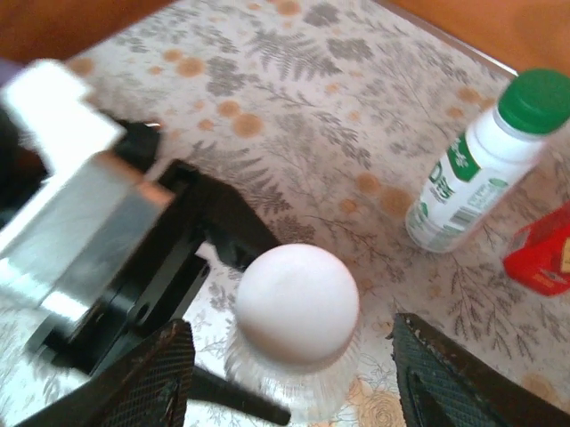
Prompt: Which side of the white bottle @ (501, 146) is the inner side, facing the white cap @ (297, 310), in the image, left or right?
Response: Left

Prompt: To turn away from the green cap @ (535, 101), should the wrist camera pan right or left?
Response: Left

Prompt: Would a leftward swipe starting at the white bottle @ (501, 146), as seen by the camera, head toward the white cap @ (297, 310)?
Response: Yes

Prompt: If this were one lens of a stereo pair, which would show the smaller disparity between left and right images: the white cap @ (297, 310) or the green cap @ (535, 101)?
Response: The green cap

